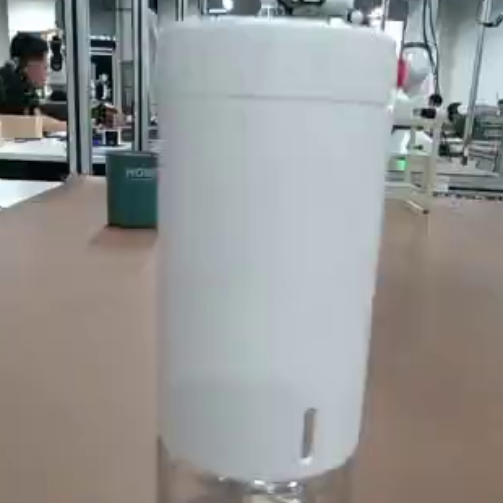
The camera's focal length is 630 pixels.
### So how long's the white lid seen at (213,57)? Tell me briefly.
About 2.2 inches.

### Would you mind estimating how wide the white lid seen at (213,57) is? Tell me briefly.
0.6 inches wide.

